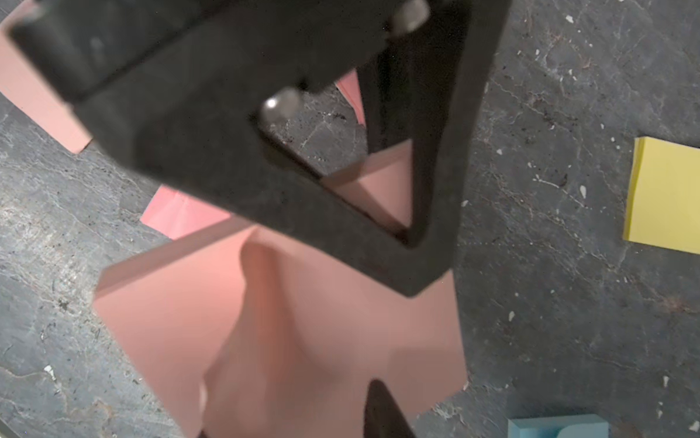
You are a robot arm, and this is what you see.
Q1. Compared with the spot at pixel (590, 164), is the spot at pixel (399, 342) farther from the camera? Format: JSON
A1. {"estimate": false}

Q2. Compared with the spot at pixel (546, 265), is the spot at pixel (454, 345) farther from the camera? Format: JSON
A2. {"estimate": false}

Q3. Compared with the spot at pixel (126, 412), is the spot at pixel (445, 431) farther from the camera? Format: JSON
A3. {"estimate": true}

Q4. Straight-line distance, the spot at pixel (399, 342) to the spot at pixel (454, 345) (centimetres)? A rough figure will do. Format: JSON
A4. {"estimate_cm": 2}

